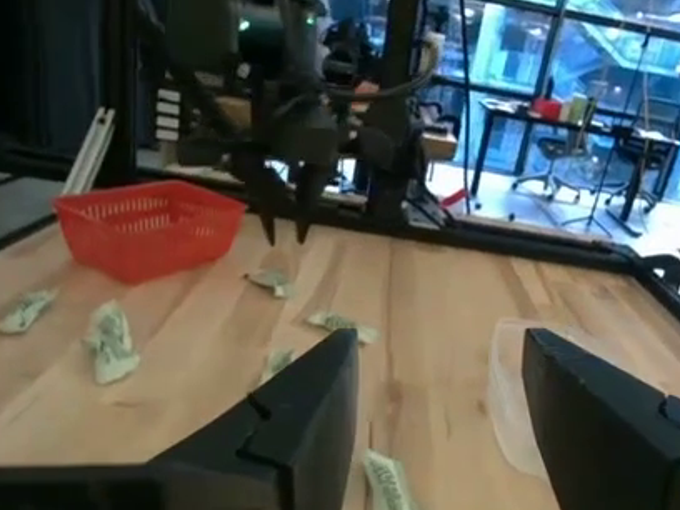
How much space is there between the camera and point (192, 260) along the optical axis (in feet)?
1.832

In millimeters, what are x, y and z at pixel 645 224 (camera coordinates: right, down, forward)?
(2496, -254, 4181)

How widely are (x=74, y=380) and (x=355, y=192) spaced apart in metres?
0.540

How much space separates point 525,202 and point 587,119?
78.9cm

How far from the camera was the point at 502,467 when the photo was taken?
0.339 meters

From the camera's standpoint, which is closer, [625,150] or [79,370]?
[79,370]

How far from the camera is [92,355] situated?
1.327 feet

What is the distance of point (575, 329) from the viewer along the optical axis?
54.4 cm

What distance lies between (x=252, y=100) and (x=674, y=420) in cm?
42.2

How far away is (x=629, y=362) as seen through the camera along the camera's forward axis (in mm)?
492

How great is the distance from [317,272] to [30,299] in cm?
25.9

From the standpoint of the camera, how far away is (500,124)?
432.9 cm

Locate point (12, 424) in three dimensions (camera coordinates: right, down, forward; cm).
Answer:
(-18.8, 9.8, 33.3)

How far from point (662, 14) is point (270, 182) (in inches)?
175.40

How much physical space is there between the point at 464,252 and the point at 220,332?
0.382m

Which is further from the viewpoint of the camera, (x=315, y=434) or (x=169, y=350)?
(x=169, y=350)

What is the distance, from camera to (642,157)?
13.526 ft

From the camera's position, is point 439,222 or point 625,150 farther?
point 625,150

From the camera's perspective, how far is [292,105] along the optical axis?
1.459 feet

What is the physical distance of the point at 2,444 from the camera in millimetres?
318

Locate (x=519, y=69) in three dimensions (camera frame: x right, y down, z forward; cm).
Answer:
(138.0, -142.7, 406.7)

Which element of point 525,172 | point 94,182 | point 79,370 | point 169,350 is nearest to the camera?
point 79,370

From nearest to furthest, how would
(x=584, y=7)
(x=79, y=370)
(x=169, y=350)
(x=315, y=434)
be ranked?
(x=315, y=434)
(x=79, y=370)
(x=169, y=350)
(x=584, y=7)
